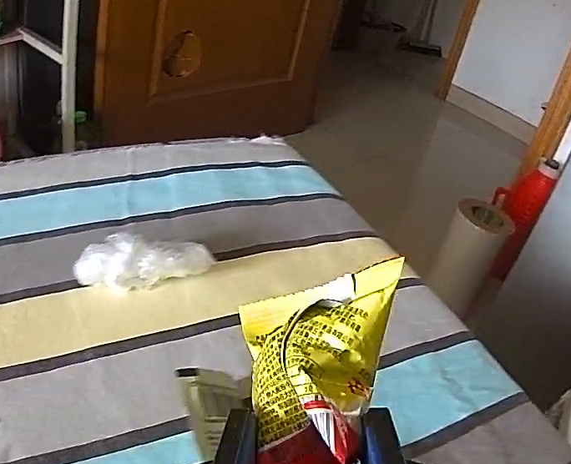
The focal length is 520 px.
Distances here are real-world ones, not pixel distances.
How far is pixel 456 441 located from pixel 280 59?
1.391m

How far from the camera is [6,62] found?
1097mm

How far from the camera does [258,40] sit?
1363 millimetres

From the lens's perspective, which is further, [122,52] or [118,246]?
[122,52]

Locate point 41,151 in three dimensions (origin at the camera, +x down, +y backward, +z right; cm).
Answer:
(-21.9, -120.6, -62.6)

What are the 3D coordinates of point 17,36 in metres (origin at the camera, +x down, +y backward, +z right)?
(-0.461, -1.000, -0.612)

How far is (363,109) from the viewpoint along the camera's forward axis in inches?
81.45

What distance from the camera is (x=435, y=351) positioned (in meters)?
0.274

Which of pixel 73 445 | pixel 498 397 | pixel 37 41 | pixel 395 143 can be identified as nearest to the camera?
pixel 73 445

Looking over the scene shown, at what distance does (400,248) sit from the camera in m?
1.281

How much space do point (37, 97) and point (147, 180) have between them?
976mm

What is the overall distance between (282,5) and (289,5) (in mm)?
25

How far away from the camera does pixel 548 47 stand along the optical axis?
2.037 meters

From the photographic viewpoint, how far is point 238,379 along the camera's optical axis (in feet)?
0.769

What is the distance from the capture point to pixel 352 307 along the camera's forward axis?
123 mm

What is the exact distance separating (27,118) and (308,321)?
1.315 metres

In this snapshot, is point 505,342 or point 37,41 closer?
point 505,342

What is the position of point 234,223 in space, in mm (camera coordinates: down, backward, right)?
(-6, -339, -33)

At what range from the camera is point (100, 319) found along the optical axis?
249mm

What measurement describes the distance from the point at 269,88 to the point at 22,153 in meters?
0.733

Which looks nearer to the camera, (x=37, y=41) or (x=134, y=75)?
(x=37, y=41)

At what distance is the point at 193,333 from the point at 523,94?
239.7cm

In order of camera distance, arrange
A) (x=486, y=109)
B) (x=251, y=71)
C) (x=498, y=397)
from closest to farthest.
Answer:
(x=498, y=397) → (x=251, y=71) → (x=486, y=109)
